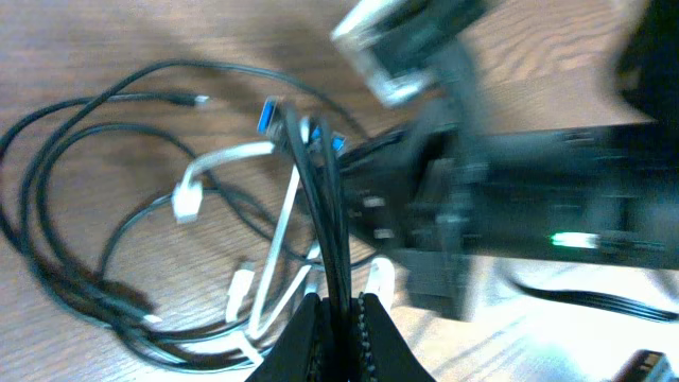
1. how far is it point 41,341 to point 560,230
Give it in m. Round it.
Approx. 0.27 m
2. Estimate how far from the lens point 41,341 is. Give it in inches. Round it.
Approx. 8 in
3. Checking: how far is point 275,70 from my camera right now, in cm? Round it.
Approx. 30 cm
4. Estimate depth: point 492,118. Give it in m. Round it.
Approx. 0.41 m
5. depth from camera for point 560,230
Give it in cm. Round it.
Approx. 12 cm
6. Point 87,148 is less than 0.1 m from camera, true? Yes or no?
No
